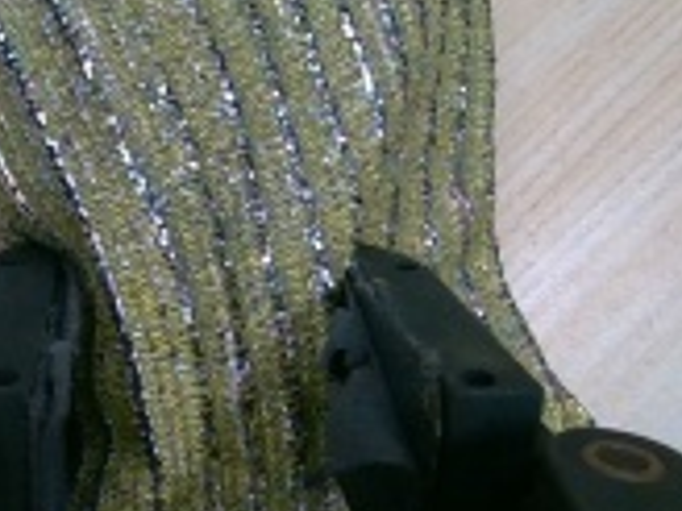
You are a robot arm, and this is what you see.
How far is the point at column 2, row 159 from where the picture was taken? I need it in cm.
Somewhere near 8.3 cm.
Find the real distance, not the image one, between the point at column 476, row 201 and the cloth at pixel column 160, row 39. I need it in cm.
The distance is about 4.7 cm.
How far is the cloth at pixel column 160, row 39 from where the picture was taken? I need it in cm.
Close to 8.8 cm.
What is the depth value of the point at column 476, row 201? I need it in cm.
The camera is 11.8 cm from the point at column 476, row 201.
